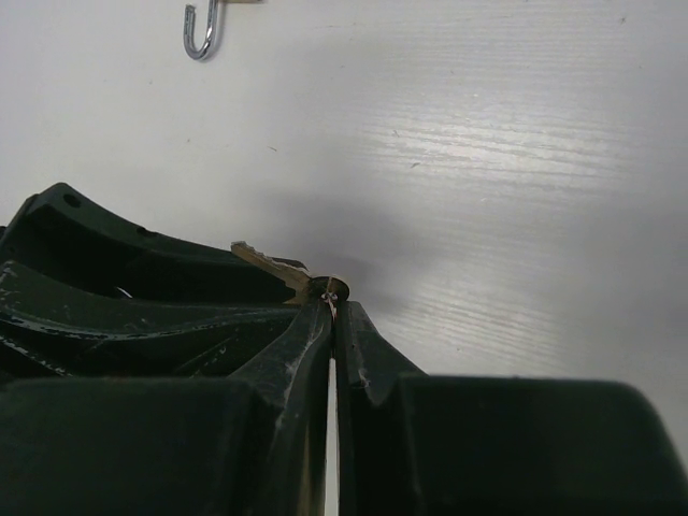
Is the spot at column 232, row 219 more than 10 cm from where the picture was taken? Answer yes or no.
yes
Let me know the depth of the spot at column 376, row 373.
Its depth is about 7.9 cm.
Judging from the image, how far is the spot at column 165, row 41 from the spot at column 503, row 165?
Around 29.3 cm, point to point.
